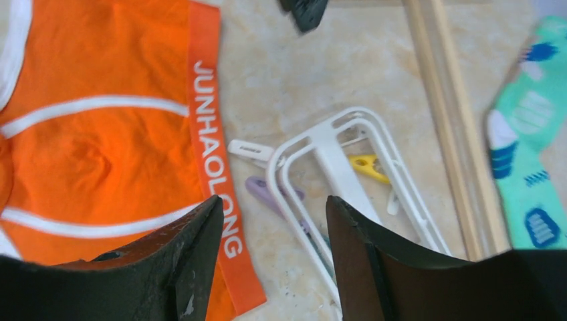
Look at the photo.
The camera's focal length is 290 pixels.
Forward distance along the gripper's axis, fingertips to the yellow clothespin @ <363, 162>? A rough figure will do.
13 centimetres along the approach axis.
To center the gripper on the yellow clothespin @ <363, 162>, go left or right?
right
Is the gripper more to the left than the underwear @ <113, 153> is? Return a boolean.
False
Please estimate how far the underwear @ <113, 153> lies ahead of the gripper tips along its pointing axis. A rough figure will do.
About 9 centimetres along the axis.
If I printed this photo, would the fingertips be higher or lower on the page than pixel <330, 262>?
In the photo, the fingertips appear higher than pixel <330, 262>.
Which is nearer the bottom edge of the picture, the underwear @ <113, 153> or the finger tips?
The finger tips are closer to the bottom edge than the underwear @ <113, 153>.
